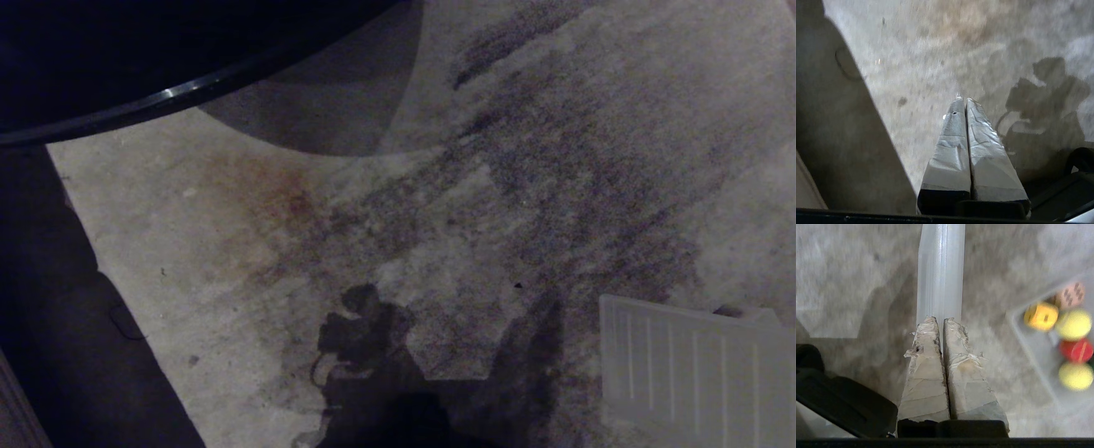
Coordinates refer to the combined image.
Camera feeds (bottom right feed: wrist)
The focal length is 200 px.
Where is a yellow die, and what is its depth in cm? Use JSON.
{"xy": [1041, 315], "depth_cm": 41.4}
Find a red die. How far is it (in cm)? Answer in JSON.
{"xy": [1077, 350], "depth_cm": 44.2}
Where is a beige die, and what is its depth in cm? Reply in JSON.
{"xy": [1070, 295], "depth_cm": 40.1}
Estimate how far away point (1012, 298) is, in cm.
45.6
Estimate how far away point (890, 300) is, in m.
0.48
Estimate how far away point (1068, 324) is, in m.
0.42
